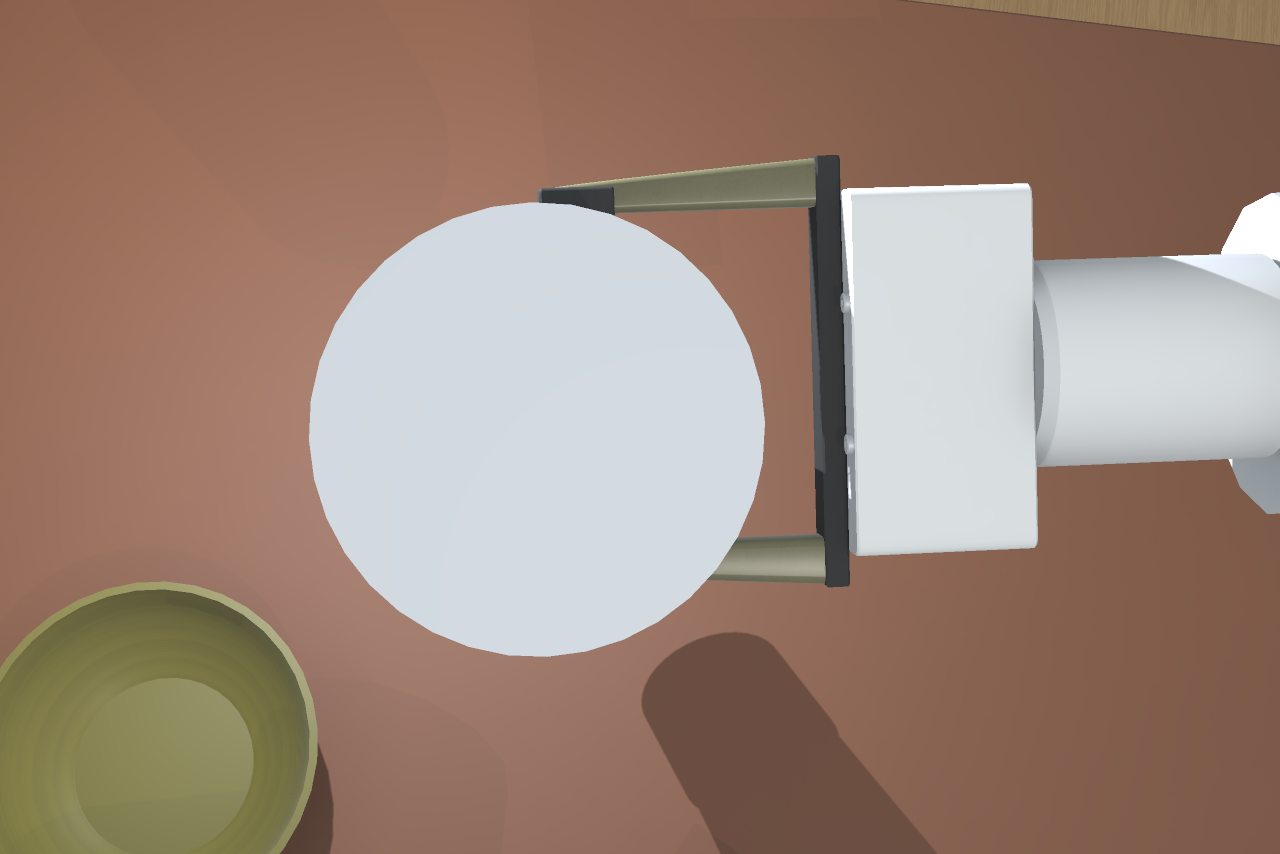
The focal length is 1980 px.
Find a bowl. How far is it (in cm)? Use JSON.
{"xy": [154, 729], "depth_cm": 74.4}
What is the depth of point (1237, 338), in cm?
47.0
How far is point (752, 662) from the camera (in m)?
0.752
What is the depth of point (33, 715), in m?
0.734
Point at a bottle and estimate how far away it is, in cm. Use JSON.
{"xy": [536, 429], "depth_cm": 33.0}
